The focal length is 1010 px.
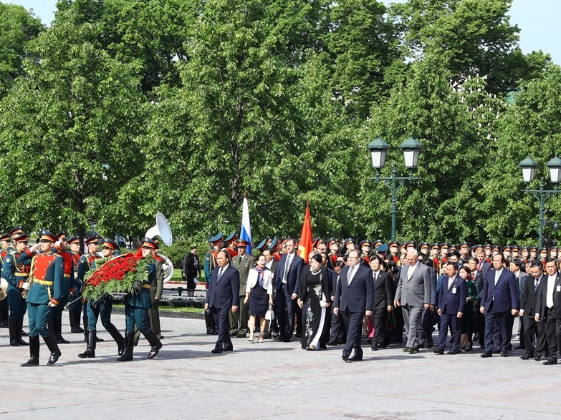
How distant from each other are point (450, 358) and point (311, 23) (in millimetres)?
44954

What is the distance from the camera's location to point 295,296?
65.0 feet

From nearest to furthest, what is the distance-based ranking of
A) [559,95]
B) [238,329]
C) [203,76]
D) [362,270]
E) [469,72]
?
1. [362,270]
2. [238,329]
3. [203,76]
4. [559,95]
5. [469,72]

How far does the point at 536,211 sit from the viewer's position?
147ft

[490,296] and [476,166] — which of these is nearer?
[490,296]

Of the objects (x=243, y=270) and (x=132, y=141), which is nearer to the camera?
(x=243, y=270)

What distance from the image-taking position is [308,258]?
2095 centimetres

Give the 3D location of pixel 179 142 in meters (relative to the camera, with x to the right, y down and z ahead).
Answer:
(-3.31, -2.23, 33.04)

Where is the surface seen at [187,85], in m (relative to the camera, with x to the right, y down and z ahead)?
(-3.08, -4.13, 33.35)

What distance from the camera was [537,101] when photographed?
4605 centimetres

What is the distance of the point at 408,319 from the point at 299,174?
15800mm

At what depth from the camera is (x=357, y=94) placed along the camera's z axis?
57140 mm

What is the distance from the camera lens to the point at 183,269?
4077 centimetres

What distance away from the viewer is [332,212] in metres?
37.5

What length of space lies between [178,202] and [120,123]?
5.11m

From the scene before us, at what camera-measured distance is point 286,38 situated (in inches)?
2238

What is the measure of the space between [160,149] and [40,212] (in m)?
5.28

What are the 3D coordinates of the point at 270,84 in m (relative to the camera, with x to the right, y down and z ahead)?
(-0.33, -4.16, 33.35)

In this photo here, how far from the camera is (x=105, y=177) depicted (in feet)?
124

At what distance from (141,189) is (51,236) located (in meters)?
18.0

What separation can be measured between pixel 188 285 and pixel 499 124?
768 inches

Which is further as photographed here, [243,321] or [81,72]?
[81,72]

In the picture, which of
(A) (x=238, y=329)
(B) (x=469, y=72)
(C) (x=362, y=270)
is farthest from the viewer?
(B) (x=469, y=72)
